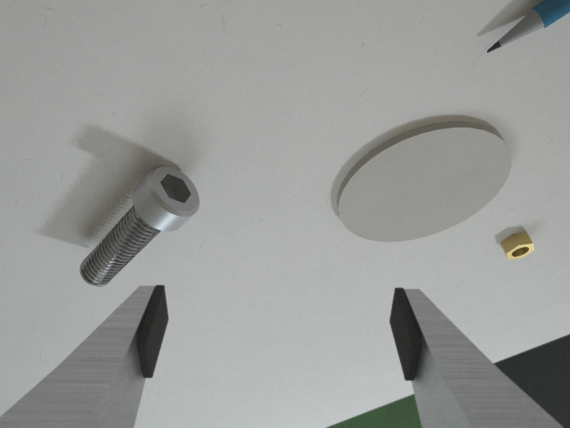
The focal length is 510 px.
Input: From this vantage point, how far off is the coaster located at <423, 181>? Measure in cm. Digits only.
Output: 24.1
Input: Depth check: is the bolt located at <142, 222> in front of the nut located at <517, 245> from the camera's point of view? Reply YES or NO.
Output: YES
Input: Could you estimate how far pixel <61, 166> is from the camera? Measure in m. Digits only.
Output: 0.199
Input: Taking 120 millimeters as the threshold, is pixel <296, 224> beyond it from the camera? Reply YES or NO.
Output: YES
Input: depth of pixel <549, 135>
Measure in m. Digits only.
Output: 0.237
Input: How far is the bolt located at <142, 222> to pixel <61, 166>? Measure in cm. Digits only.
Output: 3.8
